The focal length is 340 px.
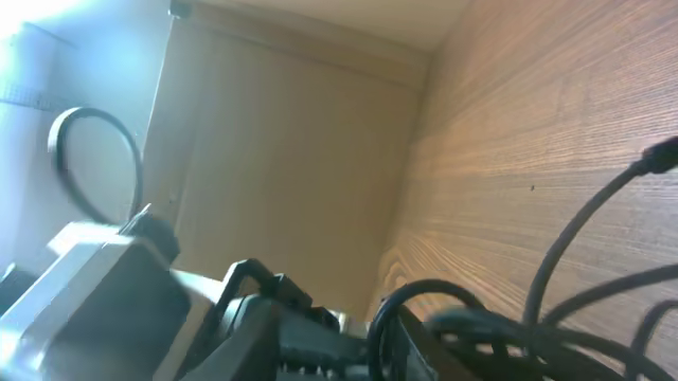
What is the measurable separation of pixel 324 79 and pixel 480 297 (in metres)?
0.731

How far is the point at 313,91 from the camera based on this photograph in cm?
96.0

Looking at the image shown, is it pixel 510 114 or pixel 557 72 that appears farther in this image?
pixel 510 114

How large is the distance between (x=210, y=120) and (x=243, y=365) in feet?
3.258

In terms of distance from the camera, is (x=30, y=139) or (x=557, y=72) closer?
(x=557, y=72)

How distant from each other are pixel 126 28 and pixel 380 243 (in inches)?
71.37

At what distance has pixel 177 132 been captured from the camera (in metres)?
0.970

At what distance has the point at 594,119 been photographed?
0.299 metres

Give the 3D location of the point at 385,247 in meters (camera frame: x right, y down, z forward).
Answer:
(0.135, 0.157, 0.939)

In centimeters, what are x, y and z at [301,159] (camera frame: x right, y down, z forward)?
(-9.5, -8.5, 96.2)

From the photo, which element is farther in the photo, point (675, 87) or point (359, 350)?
point (675, 87)

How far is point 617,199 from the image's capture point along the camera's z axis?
25.7 centimetres

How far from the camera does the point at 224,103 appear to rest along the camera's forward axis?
96.5 centimetres

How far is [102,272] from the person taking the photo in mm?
99

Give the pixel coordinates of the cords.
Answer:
(509, 328)

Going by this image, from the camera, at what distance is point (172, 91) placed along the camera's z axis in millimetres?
970

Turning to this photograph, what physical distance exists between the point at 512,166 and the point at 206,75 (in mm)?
855

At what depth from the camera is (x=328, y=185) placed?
3.150 feet
